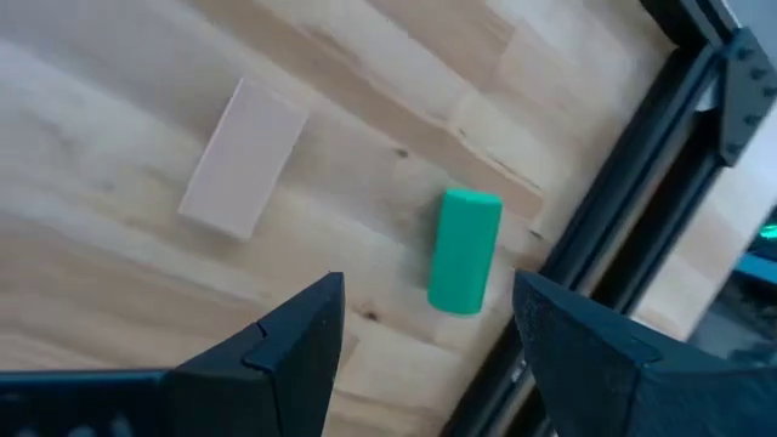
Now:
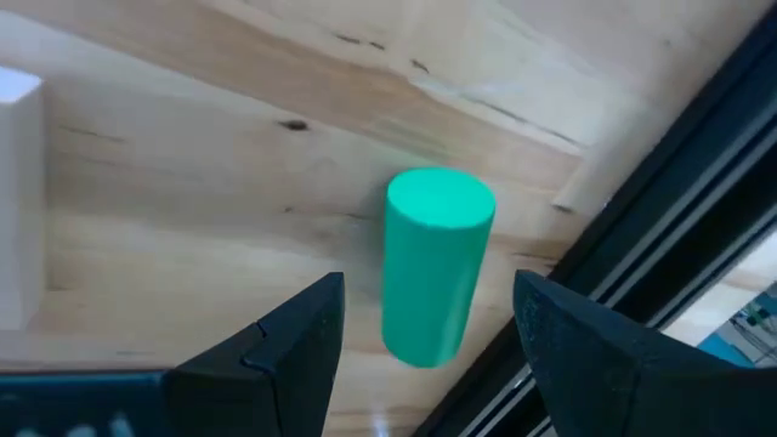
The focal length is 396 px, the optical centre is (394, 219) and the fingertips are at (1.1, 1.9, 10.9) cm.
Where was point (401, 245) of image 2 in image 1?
[450, 220]
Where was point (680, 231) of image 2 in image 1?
[603, 260]
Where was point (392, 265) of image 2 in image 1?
[441, 245]
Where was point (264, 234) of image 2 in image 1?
[369, 217]
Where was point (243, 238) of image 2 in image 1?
[358, 217]
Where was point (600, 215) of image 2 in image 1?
[558, 243]
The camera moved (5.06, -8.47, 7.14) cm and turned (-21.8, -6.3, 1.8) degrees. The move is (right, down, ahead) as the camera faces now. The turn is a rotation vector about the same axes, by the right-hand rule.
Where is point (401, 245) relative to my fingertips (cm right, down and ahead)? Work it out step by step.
Same point in image 1: (450, 220)
Lens distortion: small
With the camera's turn undone = (450, 220) rotated by (21.8, 6.3, -1.8) degrees = (500, 57)
Disparity in y = 57 - 245 = -188 px
Pixels from centre = 57 - 219 = -162 px
Depth = (focal length * move down - pixels from centre * move ahead) / disparity = (396 * (-8.47) - (-162) * 7.14) / (-188) = (-3354.12 - (-1156.68)) / (-188) = -2197.44 / (-188) = 11.7 cm
Right of the camera = (x - centre x) * depth / focal length = (401 - 394) * 11.7 / 396 = 0.2 cm
Down from the camera = (y - centre y) * depth / focal length = (245 - 219) * 11.7 / 396 = 0.8 cm
Offset = (right, down, depth) - fingertips = (0.2, 0.8, 11.7) - (1.1, 1.9, 10.9) = (-0.9, -1.1, 0.8) cm
Between the fingers? maybe
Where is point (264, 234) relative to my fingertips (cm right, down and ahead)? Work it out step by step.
Same point in image 1: (369, 217)
Lens distortion: small
With the camera's turn undone = (369, 217) rotated by (21.8, 6.3, -1.8) degrees = (410, 58)
Disparity in y = 58 - 234 = -176 px
Pixels from centre = 58 - 219 = -161 px
Depth = (focal length * move down - pixels from centre * move ahead) / disparity = (396 * (-8.47) - (-161) * 7.14) / (-176) = (-3354.12 - (-1149.54)) / (-176) = -2204.58 / (-176) = 12.5 cm
Right of the camera = (x - centre x) * depth / focal length = (264 - 394) * 12.5 / 396 = -4.1 cm
Down from the camera = (y - centre y) * depth / focal length = (234 - 219) * 12.5 / 396 = 0.5 cm
Offset = (right, down, depth) - fingertips = (-4.1, 0.5, 12.5) - (1.1, 1.9, 10.9) = (-5.2, -1.4, 1.6) cm
Between the fingers? no
